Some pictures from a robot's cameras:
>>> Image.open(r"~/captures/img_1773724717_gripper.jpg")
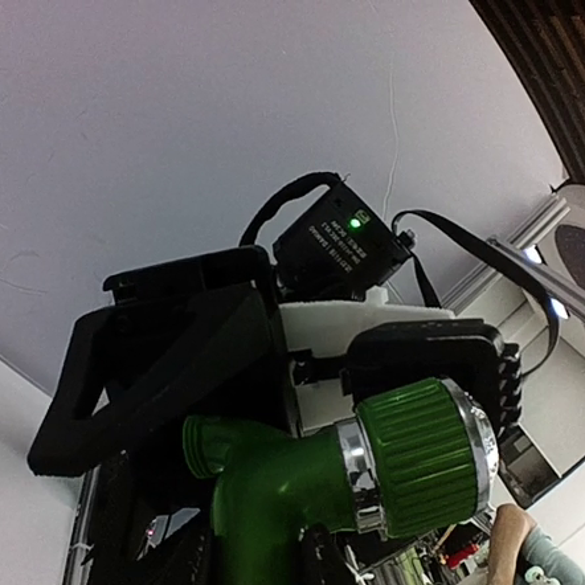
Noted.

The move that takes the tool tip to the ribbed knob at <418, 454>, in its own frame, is 3 cm right, 2 cm up and 1 cm forward.
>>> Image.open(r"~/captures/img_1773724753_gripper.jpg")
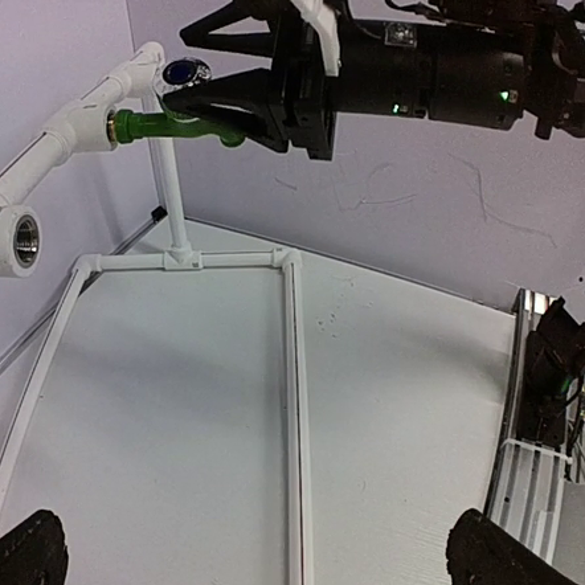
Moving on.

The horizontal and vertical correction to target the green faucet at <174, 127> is 6 cm left and 8 cm up.
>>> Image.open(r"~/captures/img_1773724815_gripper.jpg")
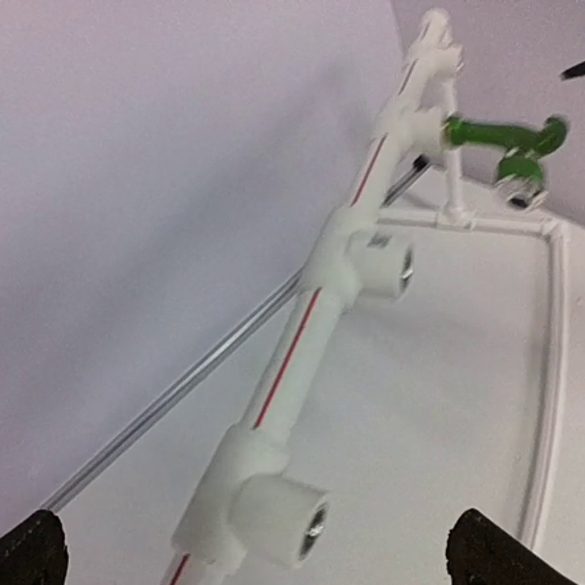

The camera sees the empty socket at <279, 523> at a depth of 17 cm.
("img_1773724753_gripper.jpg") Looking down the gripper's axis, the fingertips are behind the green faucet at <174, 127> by 27 cm.
